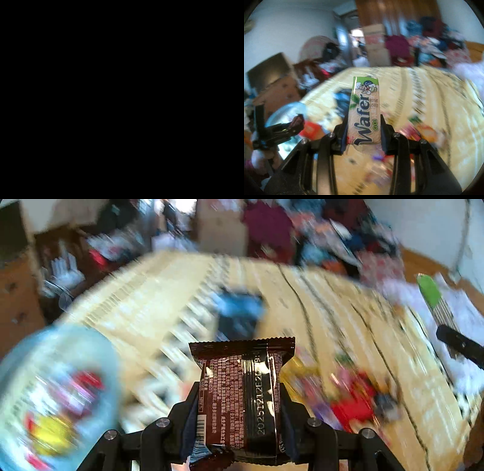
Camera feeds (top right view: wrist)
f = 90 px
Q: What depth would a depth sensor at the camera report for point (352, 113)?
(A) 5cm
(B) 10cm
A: B
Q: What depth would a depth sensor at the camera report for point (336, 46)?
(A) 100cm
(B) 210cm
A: B
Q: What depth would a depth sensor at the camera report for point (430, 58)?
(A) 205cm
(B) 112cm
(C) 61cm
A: B
